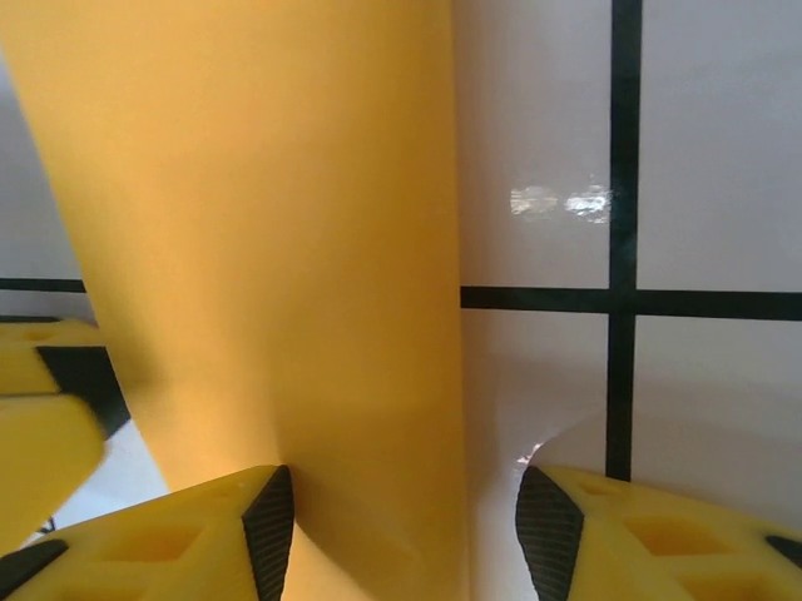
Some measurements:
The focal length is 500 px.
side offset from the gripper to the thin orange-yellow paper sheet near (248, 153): 2.8 cm left
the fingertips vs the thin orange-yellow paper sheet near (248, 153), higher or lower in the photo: lower
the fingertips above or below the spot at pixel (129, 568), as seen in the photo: above
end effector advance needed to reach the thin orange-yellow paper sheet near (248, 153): 1.9 cm
